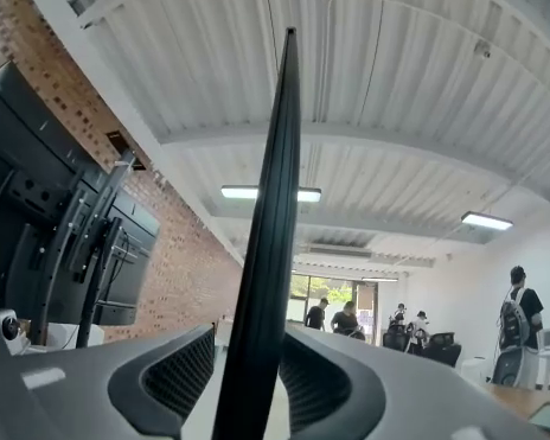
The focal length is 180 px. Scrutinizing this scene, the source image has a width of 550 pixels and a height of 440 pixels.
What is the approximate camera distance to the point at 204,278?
2647 mm

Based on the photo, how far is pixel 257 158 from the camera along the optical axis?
6.310ft

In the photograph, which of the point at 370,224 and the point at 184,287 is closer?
the point at 184,287

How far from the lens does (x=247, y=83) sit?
3.980ft

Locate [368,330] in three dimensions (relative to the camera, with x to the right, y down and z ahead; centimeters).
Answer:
(258.9, 287.3, 408.2)

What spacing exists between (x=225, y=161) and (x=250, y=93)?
0.885 m

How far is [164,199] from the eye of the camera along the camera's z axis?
5.598 ft

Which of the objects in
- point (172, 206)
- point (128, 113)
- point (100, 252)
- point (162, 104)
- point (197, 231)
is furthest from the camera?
point (197, 231)

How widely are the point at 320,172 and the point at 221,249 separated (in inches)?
89.85

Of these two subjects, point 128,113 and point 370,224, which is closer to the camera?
point 128,113

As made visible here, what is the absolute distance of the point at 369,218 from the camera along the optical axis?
265.2 cm

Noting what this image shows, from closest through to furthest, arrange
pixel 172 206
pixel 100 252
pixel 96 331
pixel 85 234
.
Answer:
pixel 85 234 → pixel 100 252 → pixel 96 331 → pixel 172 206

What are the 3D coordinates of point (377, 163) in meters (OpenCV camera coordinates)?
(1.063, -0.600, 1.747)

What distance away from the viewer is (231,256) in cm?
390.4

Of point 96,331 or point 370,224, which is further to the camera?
point 370,224

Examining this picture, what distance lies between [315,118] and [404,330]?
298.8cm

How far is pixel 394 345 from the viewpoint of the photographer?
2030mm

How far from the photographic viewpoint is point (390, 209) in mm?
2361

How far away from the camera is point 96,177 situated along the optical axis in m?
0.530

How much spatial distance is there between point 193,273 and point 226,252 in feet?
4.194

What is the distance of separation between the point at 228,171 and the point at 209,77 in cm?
111.0

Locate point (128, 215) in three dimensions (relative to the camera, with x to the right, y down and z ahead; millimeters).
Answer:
(-714, -41, 716)

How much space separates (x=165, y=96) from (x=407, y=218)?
335.0cm
